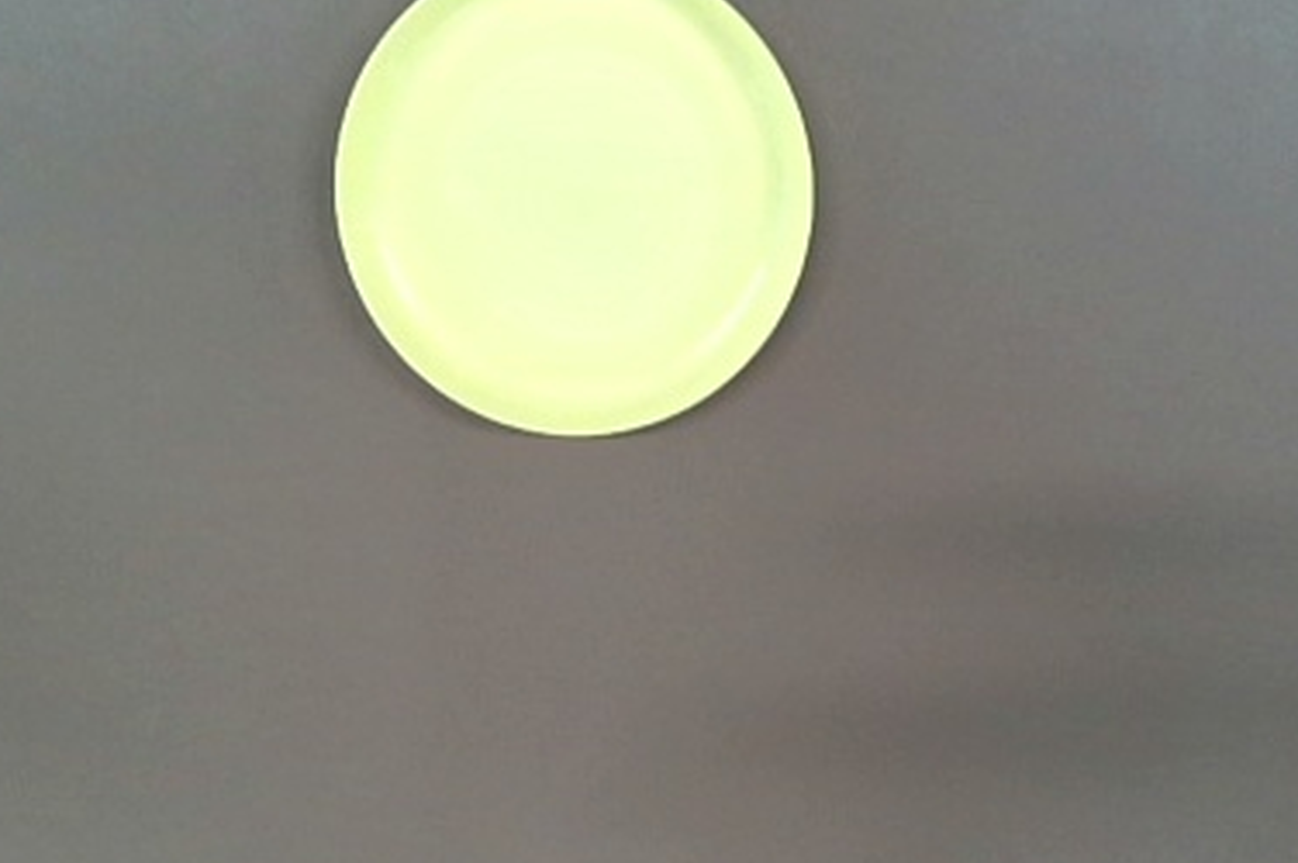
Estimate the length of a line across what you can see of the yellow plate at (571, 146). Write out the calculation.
Physical span ≈ 18.5 cm
Opposite edges: (336, 189), (812, 189)
Span in the image = 812 - 336 = 476 px
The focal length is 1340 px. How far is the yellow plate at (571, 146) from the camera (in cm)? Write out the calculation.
Depth = focal length × physical span / span in the image = 1340 × 18.5 / 476 = 52.1 cm
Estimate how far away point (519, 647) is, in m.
0.587
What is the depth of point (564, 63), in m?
0.512
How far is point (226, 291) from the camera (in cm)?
53.3
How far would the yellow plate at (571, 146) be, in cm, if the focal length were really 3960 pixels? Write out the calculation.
Depth = focal length × physical span / span in the image = 3960 × 18.5 / 476 = 153.9 cm
